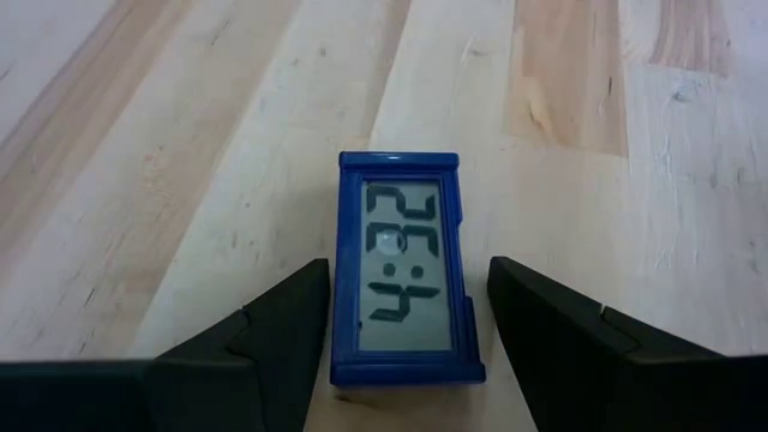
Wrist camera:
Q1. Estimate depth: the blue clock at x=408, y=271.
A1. About 3.9 in.

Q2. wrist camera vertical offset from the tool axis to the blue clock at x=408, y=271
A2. Up 0.3 in.

